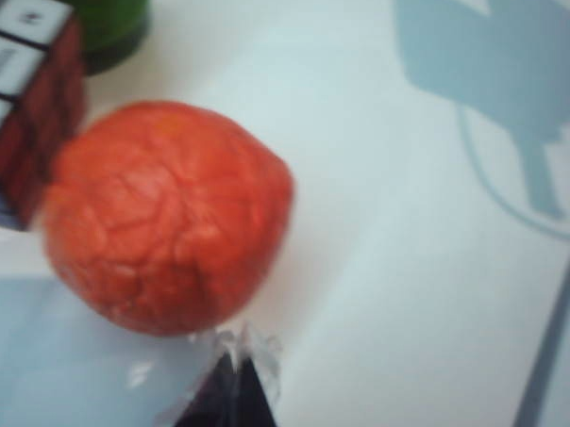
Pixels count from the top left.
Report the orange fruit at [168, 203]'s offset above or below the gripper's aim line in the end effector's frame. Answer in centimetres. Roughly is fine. The gripper's vertical error to the orange fruit at [168, 203], expressed in its own frame, is 3 cm up.
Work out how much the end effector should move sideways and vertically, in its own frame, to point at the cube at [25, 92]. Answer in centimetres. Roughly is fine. Aligning the claw with the cube at [25, 92] in the gripper's frame takes 6 cm to the left and 5 cm up.
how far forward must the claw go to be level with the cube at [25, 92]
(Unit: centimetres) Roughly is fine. 5 cm ahead.
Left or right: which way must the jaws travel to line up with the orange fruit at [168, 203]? From what I can see, left.
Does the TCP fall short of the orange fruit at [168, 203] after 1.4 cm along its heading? yes
